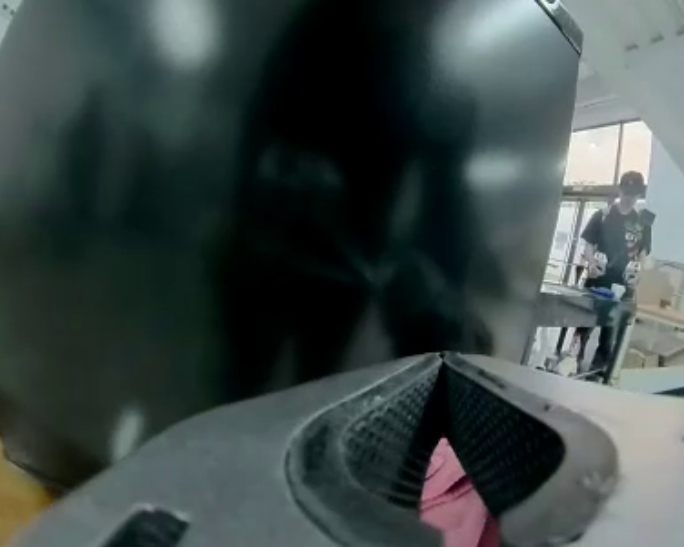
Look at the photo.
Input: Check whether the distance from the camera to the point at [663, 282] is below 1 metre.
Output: no
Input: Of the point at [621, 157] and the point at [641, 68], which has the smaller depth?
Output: point at [641, 68]
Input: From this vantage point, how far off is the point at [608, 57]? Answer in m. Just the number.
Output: 1.02
